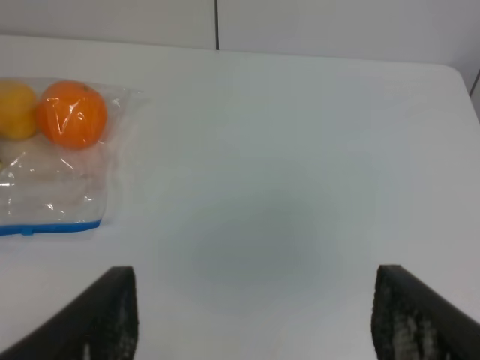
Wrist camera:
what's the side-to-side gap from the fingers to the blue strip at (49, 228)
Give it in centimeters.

left: 17.7 centimeters

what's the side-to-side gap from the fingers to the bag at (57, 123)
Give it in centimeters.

left: 18.7 centimeters

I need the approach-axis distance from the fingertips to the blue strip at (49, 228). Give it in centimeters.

approximately 29.5 centimeters

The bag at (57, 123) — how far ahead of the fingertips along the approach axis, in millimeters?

approximately 383 millimeters

